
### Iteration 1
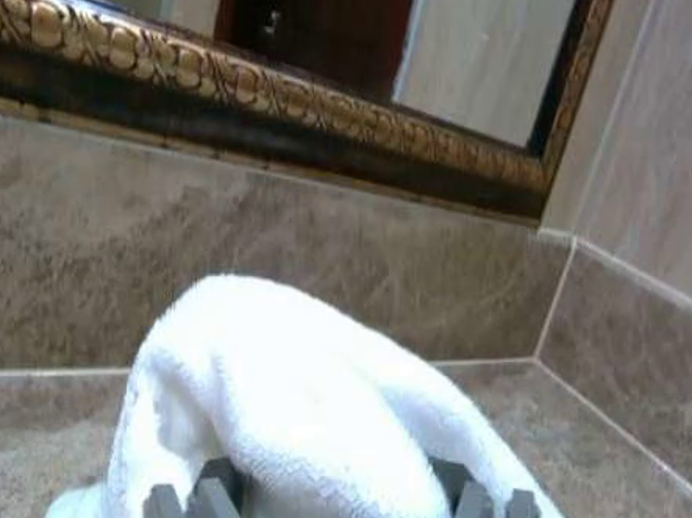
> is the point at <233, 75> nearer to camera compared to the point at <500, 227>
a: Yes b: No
a
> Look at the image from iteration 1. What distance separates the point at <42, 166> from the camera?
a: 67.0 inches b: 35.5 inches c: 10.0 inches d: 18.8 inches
c

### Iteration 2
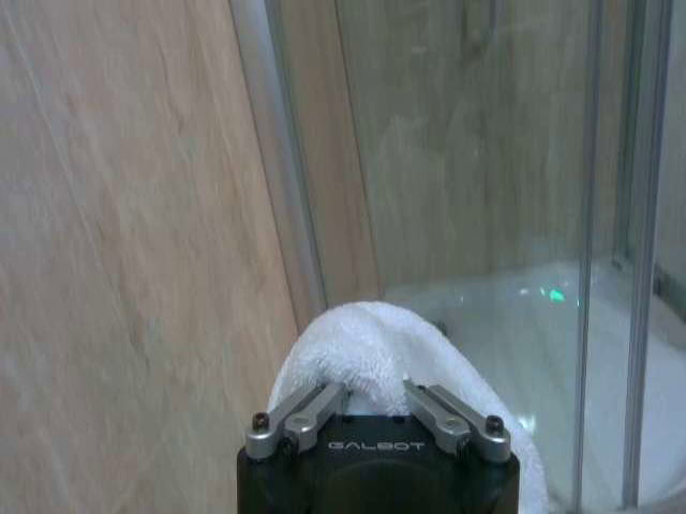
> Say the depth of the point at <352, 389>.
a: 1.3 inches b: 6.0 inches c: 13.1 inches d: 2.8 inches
b
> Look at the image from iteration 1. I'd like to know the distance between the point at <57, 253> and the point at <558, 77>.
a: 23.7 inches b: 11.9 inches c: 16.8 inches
c
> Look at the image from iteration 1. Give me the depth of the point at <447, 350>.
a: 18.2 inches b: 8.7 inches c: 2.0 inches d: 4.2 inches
a
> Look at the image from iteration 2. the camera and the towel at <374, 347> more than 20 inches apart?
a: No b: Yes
a
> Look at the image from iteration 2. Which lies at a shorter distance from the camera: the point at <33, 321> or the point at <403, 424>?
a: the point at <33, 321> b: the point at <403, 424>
b
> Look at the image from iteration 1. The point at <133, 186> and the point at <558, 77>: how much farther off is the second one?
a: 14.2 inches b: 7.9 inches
b
